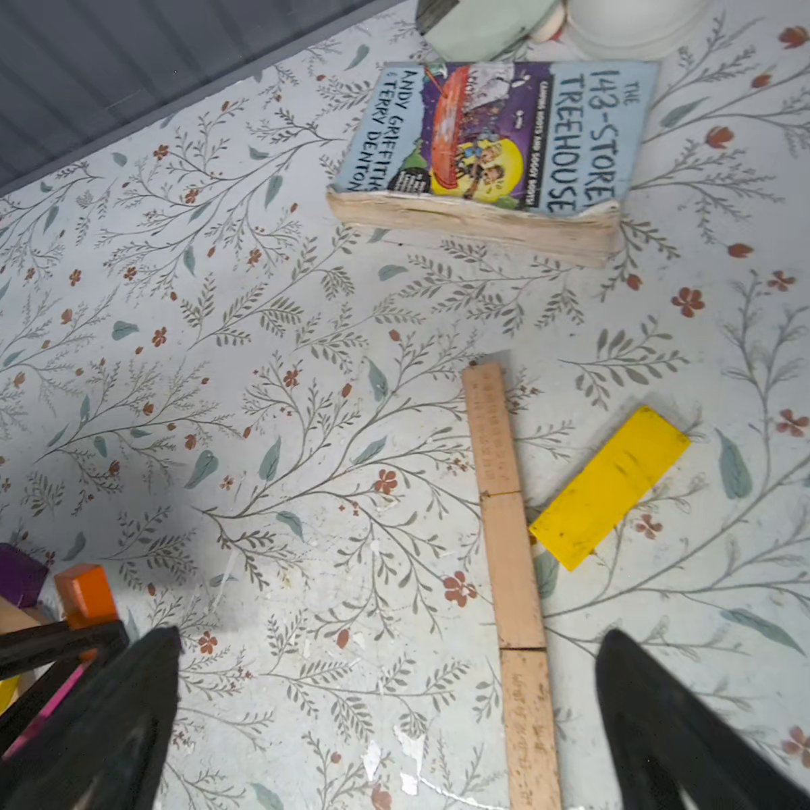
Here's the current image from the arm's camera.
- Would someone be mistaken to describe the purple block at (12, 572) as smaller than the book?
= no
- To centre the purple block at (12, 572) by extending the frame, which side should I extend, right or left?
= left
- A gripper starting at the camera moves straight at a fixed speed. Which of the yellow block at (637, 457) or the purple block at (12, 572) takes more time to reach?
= the purple block
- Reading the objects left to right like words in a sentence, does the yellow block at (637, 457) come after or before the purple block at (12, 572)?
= after
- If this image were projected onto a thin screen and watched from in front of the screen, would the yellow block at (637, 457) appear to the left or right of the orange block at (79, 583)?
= right
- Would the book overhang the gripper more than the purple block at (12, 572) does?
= yes
